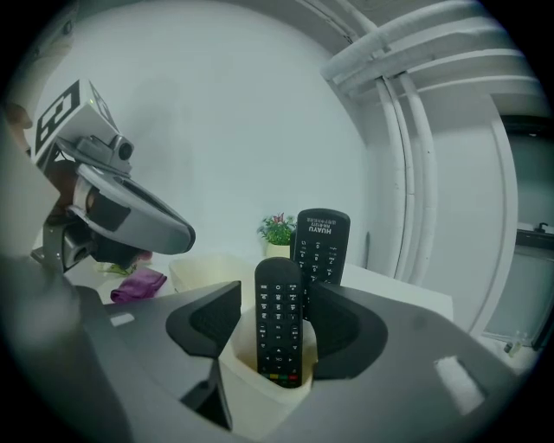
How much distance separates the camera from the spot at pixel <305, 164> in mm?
617
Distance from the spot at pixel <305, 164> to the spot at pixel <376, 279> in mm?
569
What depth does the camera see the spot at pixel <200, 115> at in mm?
371
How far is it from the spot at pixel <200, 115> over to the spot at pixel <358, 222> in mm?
1144
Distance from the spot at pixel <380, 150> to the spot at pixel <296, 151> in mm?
812
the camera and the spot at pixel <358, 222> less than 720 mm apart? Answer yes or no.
No
